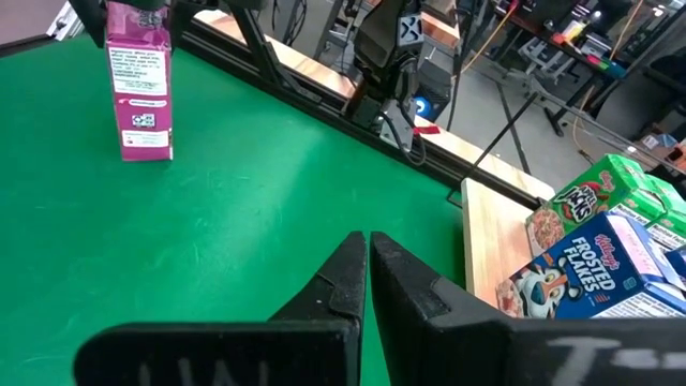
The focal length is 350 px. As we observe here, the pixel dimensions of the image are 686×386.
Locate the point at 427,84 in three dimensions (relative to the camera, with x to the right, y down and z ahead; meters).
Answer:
(0.467, -0.579, 1.867)

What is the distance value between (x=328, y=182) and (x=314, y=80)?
0.681 feet

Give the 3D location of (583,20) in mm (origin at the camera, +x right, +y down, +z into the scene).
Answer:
(2292, -1610, 3240)

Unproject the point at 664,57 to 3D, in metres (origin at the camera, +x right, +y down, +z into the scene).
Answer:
(3.312, -1.375, 3.527)

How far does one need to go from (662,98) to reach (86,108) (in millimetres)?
5012

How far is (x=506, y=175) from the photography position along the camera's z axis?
2.018 feet

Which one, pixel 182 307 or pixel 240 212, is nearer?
pixel 182 307

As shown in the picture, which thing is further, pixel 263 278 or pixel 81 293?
pixel 263 278

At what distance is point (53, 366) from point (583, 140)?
457.2cm

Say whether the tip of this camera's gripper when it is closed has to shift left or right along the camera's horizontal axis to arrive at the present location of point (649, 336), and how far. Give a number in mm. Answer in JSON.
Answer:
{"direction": "right", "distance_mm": 20}

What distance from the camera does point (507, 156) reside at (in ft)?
9.28

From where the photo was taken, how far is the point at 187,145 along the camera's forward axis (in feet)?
1.21

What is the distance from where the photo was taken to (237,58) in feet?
1.67

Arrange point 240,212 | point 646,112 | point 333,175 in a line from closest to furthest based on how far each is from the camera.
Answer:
point 240,212 < point 333,175 < point 646,112

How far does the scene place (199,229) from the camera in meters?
0.30

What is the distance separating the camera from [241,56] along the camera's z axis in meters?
0.52

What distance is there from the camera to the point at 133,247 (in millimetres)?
270

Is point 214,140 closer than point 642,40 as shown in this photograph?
Yes

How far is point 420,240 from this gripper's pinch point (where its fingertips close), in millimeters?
314

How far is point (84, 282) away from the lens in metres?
0.24

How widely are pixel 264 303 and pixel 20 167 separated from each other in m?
0.23

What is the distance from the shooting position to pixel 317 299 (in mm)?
65

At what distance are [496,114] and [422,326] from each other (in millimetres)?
3752

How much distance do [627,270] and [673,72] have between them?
4.84m

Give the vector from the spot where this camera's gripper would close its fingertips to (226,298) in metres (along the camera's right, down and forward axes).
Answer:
(-0.099, 0.065, 0.162)

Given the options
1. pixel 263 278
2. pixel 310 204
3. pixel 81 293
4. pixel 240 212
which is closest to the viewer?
pixel 81 293

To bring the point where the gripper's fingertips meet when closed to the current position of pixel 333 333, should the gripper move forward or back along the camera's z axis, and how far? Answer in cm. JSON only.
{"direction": "back", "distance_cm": 7.4}
